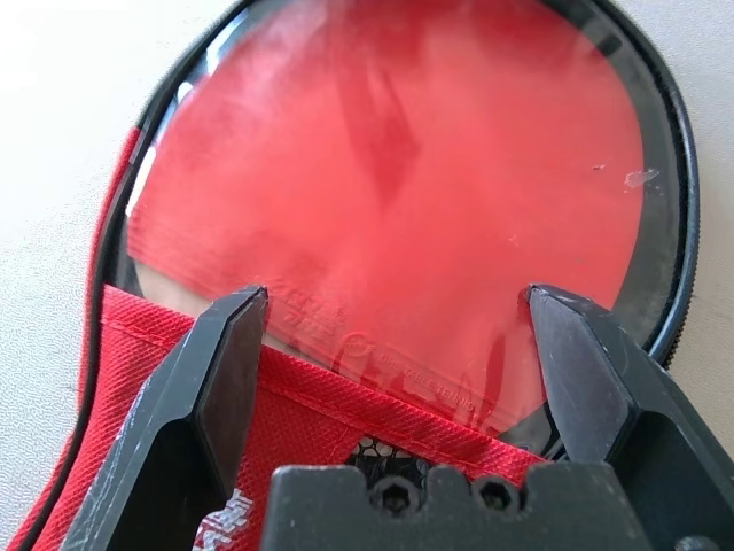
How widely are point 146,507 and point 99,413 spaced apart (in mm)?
68

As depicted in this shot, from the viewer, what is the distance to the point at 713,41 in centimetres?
17.5

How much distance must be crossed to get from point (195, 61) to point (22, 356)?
0.412ft

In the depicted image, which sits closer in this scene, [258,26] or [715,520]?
[715,520]

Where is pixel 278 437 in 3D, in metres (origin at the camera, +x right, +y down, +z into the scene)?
(-0.023, 0.046, 0.125)

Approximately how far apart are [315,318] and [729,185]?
0.15 m

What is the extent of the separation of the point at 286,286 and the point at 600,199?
11.2 cm

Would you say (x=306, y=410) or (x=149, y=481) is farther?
(x=306, y=410)

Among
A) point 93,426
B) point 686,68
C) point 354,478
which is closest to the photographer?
point 354,478

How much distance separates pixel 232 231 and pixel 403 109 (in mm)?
77

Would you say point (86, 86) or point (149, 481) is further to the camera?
point (86, 86)

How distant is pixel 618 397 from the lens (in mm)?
80

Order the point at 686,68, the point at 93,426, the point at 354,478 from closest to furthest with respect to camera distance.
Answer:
the point at 354,478
the point at 93,426
the point at 686,68

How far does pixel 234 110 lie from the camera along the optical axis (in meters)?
0.17

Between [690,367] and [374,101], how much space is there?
0.14m

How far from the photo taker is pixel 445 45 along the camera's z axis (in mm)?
173

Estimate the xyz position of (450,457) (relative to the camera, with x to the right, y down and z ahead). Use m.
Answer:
(0.024, 0.050, 0.122)

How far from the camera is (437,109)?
166 millimetres

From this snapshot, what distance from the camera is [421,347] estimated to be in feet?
0.46

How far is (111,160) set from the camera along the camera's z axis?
0.18 m

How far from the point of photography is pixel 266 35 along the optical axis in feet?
0.58

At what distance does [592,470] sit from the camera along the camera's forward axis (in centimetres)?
6.3

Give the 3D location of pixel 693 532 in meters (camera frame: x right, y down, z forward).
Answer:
(0.052, 0.040, 0.070)
